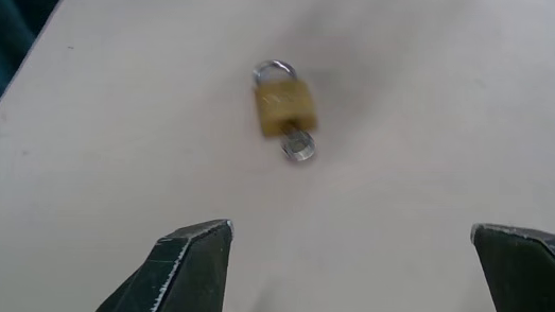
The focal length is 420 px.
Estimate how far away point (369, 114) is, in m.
0.185
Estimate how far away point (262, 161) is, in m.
0.171
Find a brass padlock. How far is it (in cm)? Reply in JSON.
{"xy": [284, 105], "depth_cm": 17.5}
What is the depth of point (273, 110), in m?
0.173
